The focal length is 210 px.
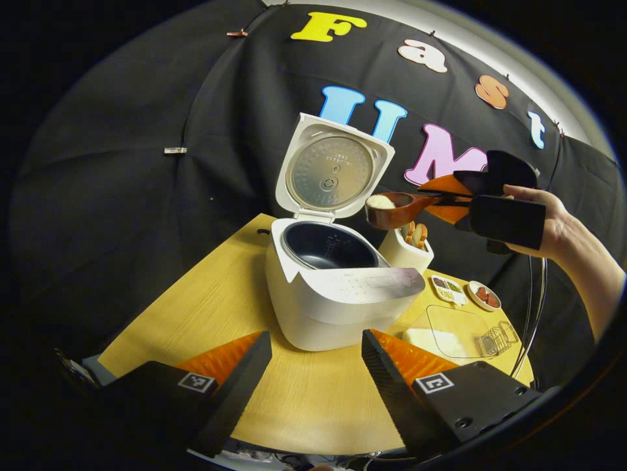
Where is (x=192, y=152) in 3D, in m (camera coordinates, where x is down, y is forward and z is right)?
(-0.378, 0.673, -0.480)

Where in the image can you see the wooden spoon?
[396, 213]

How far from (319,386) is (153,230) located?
2.689 ft

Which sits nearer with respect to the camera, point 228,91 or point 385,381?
point 385,381

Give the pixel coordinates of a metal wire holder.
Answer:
(499, 339)

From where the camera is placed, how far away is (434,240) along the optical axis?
810 mm

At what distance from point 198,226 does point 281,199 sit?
0.573m

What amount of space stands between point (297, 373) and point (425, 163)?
84.5cm

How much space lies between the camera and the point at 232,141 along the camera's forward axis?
2.274 feet

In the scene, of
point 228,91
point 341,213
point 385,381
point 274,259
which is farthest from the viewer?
point 228,91

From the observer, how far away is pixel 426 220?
78.0 cm

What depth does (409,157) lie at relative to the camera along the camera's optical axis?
2.251 ft

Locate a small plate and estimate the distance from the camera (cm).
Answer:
(484, 296), 64.7 cm

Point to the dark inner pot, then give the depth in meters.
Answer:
(322, 245), 0.518 meters

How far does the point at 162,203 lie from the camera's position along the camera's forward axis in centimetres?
66.5

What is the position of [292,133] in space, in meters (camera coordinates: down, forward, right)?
(-0.217, 0.347, -0.038)

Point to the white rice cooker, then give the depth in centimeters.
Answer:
(326, 301), 23.5 centimeters

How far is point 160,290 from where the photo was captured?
0.754 meters

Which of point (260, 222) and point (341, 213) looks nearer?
point (341, 213)

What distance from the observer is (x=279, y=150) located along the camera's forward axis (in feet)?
2.312

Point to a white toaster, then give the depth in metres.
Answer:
[404, 252], 0.520 metres

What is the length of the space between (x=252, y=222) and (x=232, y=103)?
55.3 centimetres

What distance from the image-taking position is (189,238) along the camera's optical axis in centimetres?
80.9
